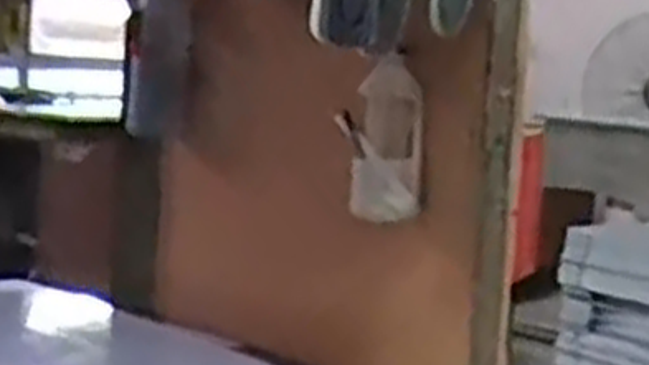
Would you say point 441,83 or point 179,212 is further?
point 179,212

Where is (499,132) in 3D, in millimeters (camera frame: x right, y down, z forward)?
(169, -48, 1195)

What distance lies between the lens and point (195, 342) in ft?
4.706

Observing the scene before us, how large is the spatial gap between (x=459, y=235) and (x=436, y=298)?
0.264 feet

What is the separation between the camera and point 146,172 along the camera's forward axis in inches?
63.19

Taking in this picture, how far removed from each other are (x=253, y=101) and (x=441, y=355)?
34.2 cm

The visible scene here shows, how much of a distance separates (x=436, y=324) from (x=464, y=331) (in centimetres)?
4.0

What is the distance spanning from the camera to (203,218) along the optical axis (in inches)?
59.89

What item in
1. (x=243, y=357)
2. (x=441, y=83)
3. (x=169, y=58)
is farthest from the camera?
(x=169, y=58)

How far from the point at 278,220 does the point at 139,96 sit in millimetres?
298

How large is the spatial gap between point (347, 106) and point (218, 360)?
0.335 meters

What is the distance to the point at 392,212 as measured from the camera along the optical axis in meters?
1.276

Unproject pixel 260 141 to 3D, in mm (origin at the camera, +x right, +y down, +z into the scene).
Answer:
(-71, -46, 1380)

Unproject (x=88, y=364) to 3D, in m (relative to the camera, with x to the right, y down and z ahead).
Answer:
(-0.272, 0.209, 1.468)

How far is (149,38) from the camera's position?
157.3 centimetres

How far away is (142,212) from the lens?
1627 mm

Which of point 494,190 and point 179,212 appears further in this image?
point 179,212

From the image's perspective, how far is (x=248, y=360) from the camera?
1381 millimetres

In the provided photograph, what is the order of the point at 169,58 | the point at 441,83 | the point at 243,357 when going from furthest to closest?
the point at 169,58
the point at 243,357
the point at 441,83

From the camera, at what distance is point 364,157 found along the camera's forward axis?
128.3 cm

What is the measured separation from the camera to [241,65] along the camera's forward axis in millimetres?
1372

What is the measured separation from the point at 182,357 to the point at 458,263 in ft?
1.208

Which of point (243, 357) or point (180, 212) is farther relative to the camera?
point (180, 212)
